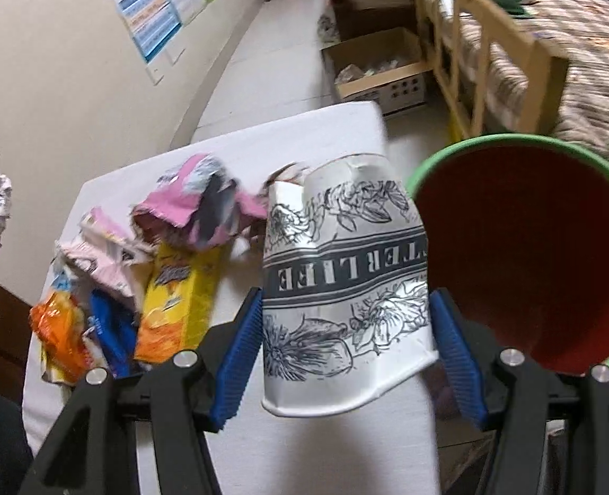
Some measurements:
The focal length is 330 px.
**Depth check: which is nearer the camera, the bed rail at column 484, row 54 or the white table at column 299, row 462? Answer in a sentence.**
From the camera's viewpoint, the closer of the bed rail at column 484, row 54 and the white table at column 299, row 462 is the white table.

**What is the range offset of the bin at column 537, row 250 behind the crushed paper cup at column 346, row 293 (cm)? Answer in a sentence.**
Relative to the crushed paper cup at column 346, row 293, the bin at column 537, row 250 is further back by 22.8 cm.

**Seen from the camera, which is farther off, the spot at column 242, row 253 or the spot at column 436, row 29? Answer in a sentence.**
Of the spot at column 242, row 253 and the spot at column 436, row 29, the one with the larger depth is the spot at column 436, row 29.

